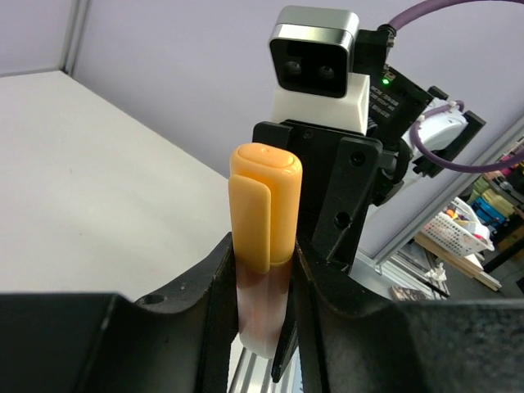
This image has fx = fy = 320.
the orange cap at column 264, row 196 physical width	23 mm.
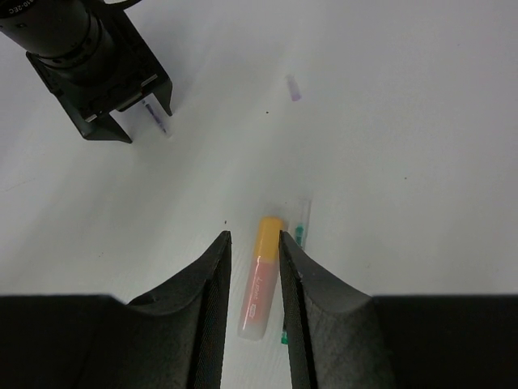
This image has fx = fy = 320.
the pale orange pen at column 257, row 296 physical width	27 mm.
